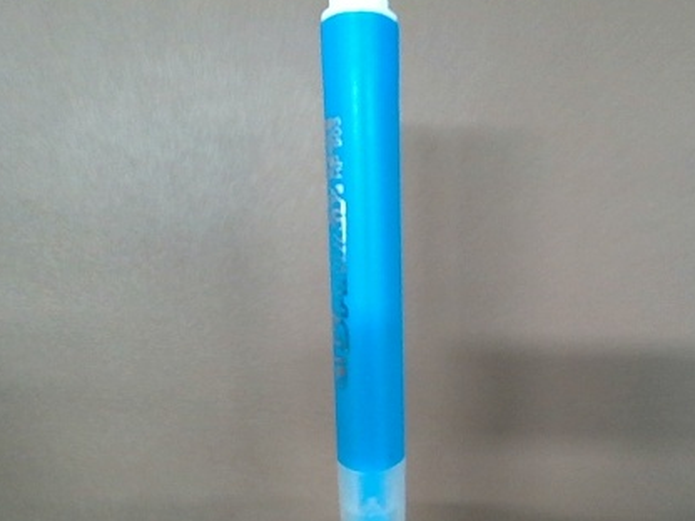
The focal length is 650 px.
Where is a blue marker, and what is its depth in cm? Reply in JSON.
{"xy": [360, 30], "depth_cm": 11.5}
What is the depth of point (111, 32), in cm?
19.6
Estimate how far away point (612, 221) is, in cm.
20.4
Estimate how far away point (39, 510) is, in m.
0.22
